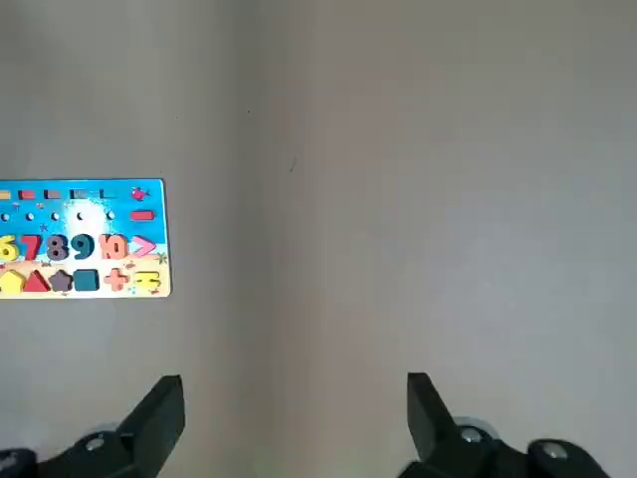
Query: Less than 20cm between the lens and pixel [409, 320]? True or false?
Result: false
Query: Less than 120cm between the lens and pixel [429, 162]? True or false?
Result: true
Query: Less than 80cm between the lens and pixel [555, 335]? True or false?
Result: true
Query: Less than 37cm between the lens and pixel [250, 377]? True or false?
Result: false
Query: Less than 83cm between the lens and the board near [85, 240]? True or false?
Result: true
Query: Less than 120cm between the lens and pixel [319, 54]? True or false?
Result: true
